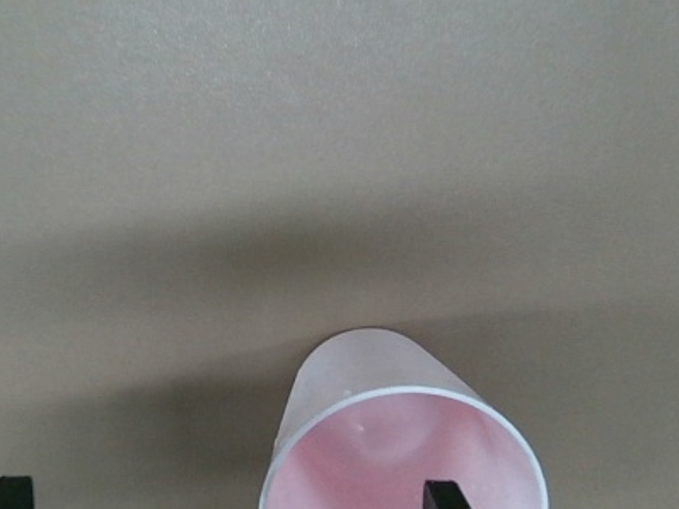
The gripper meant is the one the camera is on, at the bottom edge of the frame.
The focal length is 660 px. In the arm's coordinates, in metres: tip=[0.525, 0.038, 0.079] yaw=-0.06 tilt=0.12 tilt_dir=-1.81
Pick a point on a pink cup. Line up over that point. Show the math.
Pink cup: pixel (379, 421)
Spot straight below the gripper: (250, 362)
Error right in the image ≈ 0.049 m
Error up in the image ≈ -0.024 m
Image right, in the arm's axes = (cos(yaw), sin(yaw)) = (cos(-0.06), sin(-0.06)) = (0.998, -0.060)
Image up, in the arm's axes = (-sin(yaw), cos(yaw)) = (0.060, 0.998)
Move = error right × image right + error up × image up = 0.049 × (0.998, -0.060) + (-0.024) × (0.060, 0.998) = (0.047, -0.027) m
Goal = tip + move = (0.525, 0.038) + (0.047, -0.027) = (0.572, 0.011) m
Distance to move = √(0.047² + (-0.027)²) = 0.054 m
Lined up before the move (within 0.02 m)? 0.054 ≥ 0.02, so no
